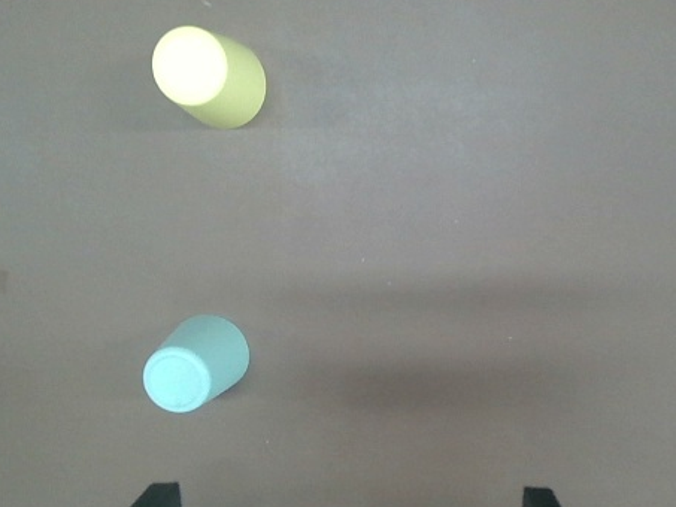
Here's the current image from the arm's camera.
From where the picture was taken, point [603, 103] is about 49 cm away.
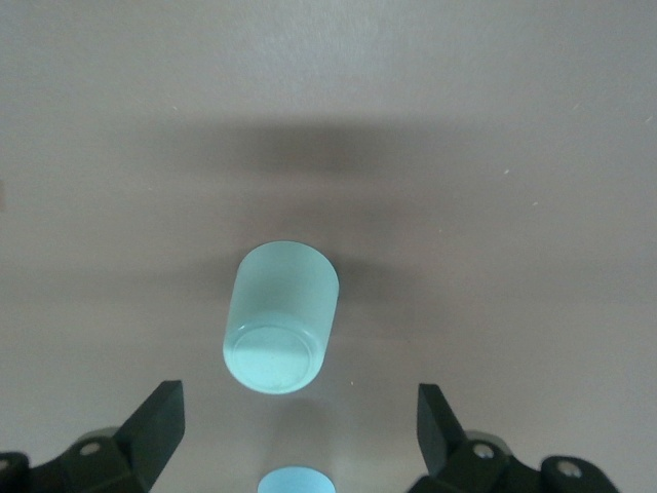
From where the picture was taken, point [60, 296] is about 30 cm away.
